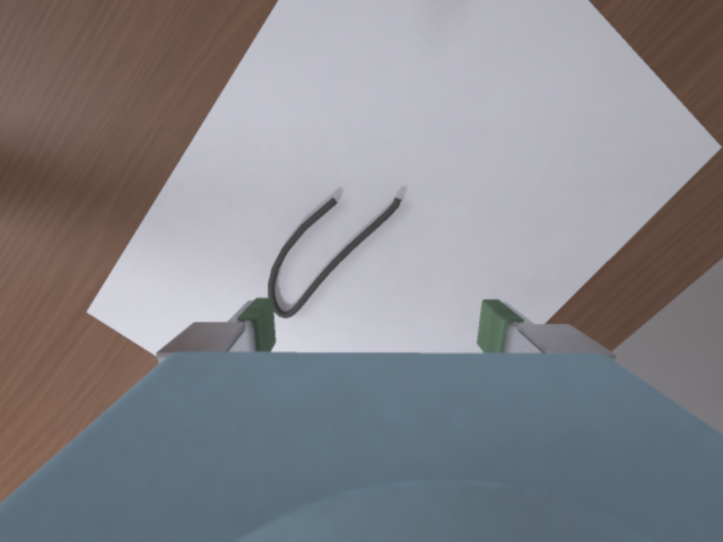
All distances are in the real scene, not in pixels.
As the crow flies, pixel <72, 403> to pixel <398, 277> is 13 inches.
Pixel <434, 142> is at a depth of 9 inches.
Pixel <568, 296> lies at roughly 10 inches from the camera.
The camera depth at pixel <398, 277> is 10 inches.
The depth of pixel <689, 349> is 39 inches.
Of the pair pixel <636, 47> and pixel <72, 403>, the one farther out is pixel <72, 403>.
